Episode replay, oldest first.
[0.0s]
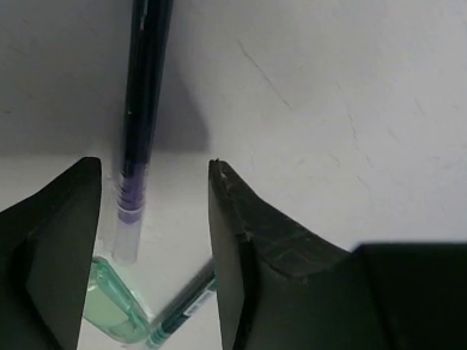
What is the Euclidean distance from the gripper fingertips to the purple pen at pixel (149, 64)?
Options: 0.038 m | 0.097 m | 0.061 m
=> 0.038 m
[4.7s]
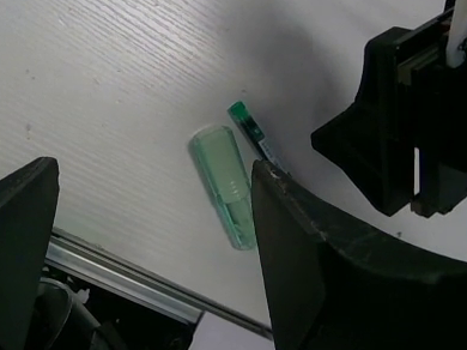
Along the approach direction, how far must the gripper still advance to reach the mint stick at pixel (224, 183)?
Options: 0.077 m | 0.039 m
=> 0.077 m
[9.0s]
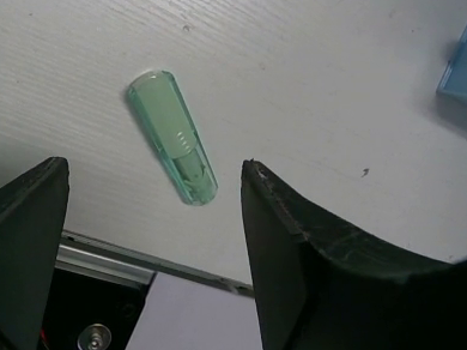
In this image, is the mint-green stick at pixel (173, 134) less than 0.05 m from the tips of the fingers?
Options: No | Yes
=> No
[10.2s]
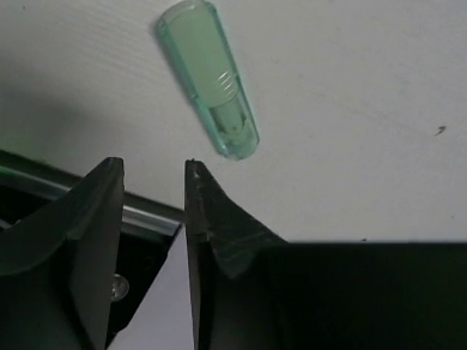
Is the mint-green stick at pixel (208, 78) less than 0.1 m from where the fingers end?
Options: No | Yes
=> Yes
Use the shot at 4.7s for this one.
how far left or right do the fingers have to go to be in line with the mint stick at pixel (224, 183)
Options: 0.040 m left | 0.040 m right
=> 0.040 m right
